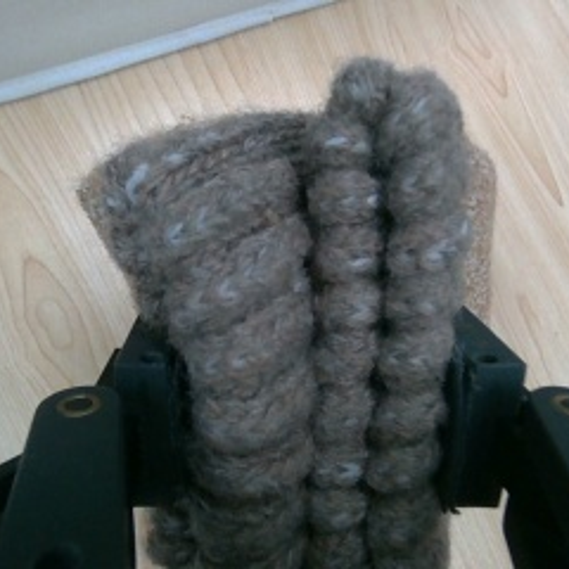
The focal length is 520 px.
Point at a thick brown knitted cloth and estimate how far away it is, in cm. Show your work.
Position in the image: (280, 219)
Endpoints: (141, 312), (454, 312)
Apparent size = 454 - 141 = 313 px
True size ≈ 4.8 cm
Distance from the camera = focal length · true size / apparent size = 520 · 4.8 / 313 = 8.0 cm
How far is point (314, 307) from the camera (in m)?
0.081
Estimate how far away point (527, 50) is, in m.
0.304
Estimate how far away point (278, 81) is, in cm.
27.0
